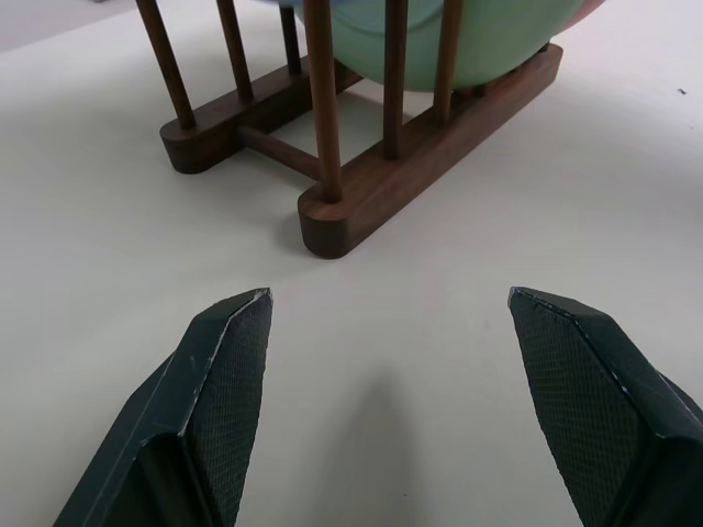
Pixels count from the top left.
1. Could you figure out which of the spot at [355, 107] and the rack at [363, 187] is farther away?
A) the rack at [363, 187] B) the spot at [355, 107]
B
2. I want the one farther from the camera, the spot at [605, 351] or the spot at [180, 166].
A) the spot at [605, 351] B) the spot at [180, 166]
B
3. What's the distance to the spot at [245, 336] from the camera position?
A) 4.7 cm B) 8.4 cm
B
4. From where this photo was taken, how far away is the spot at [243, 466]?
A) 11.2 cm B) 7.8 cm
B
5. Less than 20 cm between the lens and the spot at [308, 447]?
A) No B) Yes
B
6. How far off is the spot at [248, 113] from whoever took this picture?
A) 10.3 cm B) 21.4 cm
B
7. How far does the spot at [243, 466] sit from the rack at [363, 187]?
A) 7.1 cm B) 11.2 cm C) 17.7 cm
B
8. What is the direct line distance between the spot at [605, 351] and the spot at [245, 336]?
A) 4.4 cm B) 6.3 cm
B
